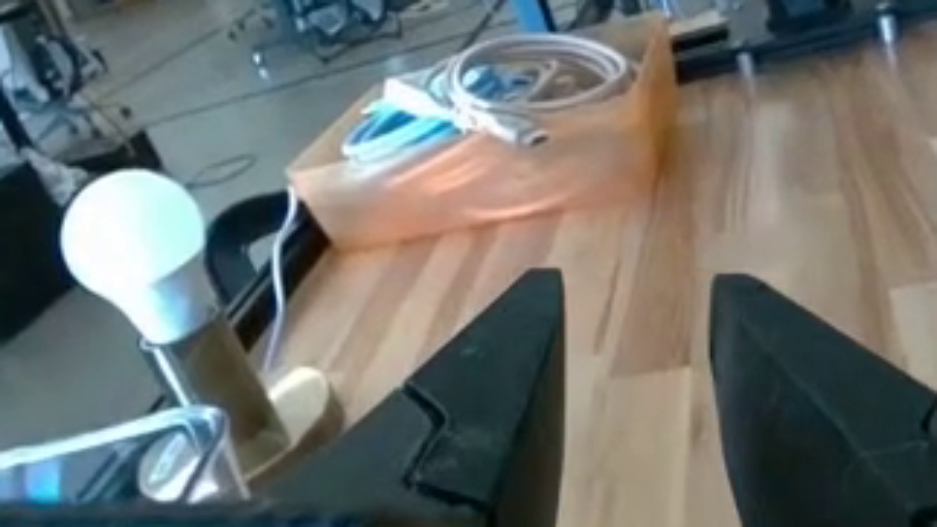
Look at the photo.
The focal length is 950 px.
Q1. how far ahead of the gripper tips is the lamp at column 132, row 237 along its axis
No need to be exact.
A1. 11 inches

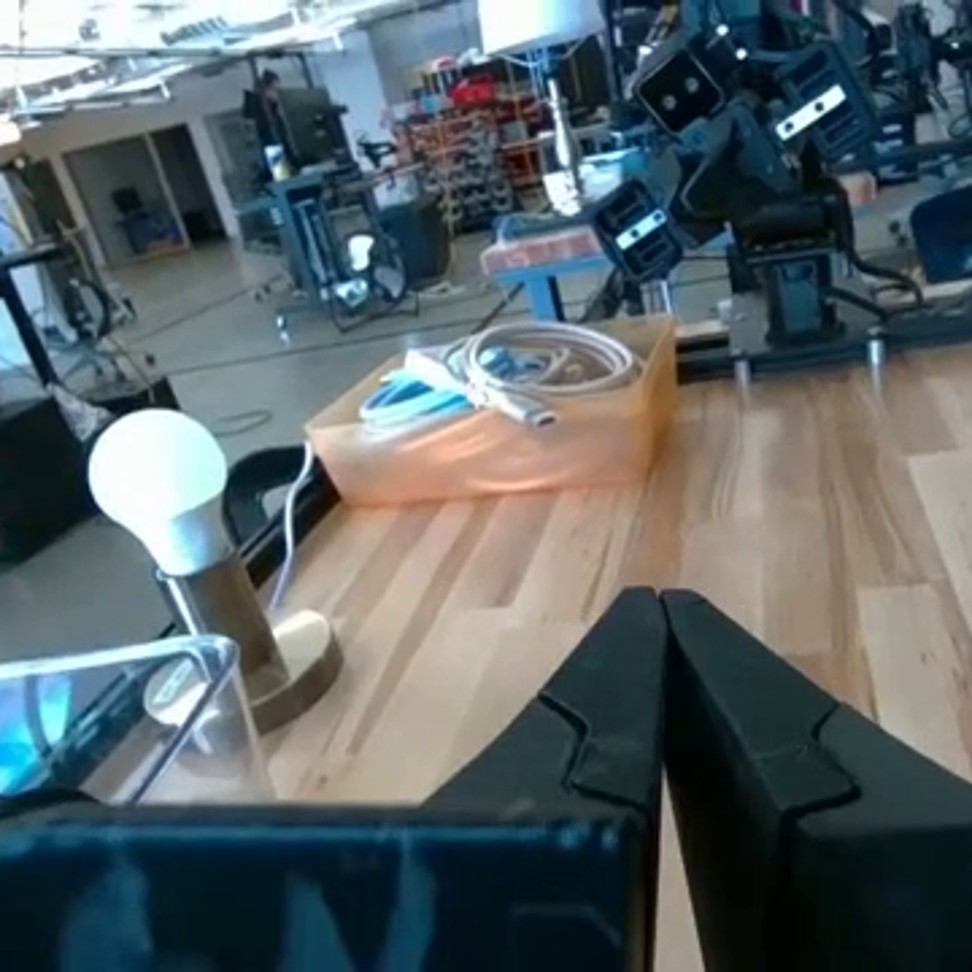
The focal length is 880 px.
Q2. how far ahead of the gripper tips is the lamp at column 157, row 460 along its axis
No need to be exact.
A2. 11 inches

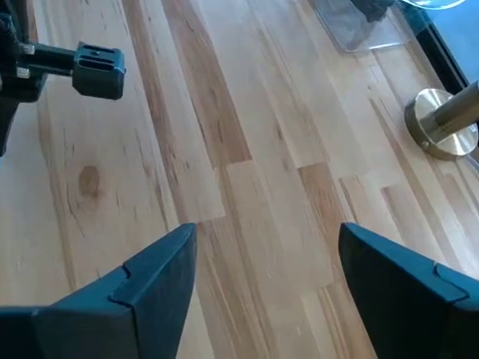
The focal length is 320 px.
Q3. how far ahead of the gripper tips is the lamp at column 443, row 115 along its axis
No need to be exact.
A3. 12 inches

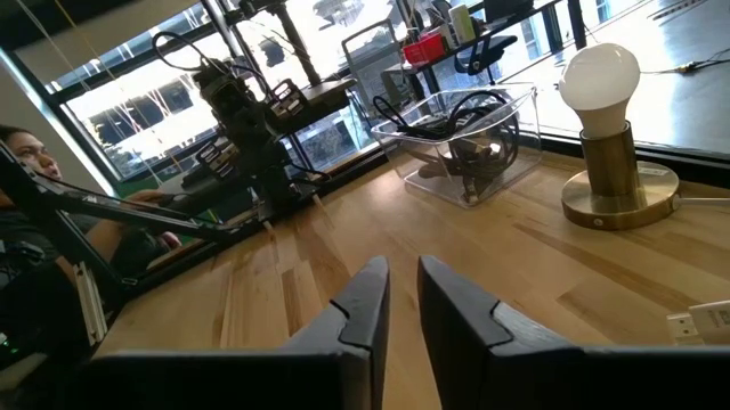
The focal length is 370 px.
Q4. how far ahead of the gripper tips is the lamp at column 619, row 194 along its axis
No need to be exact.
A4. 9 inches

